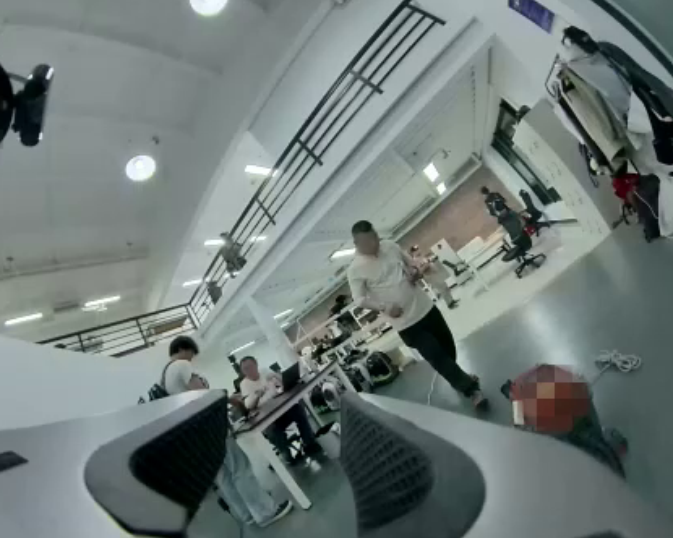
From the camera's viewpoint, the farther of the spot at (247, 392) and the spot at (162, 386) is the spot at (247, 392).
The camera depth at the spot at (282, 78) is 3.51 m.
Of the spot at (294, 397) and the spot at (437, 81), the one sitting further away is the spot at (437, 81).
The camera depth at the spot at (333, 407) is 3.07 m.
The spot at (443, 396) appears at a camera distance of 1.91 m.
The real-world distance between the spot at (333, 407) and the spot at (294, 397) is approximately 1.60 m.
The distance of the spot at (247, 392) from the spot at (162, 386) is about 1.14 m.
